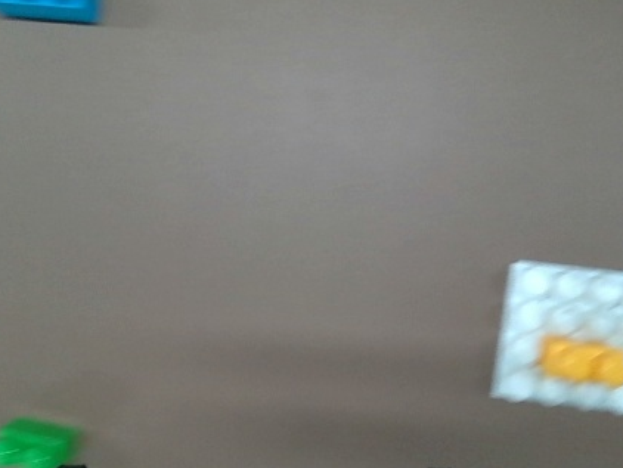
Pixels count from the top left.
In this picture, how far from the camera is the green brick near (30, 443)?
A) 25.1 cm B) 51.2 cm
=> B
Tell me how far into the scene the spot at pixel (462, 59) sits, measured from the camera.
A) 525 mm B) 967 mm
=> A
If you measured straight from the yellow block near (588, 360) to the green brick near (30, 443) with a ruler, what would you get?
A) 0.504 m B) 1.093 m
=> A
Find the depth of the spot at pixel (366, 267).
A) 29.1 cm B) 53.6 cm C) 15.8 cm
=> B
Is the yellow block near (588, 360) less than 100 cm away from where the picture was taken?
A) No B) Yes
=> B
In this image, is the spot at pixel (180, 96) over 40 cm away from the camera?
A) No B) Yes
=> B
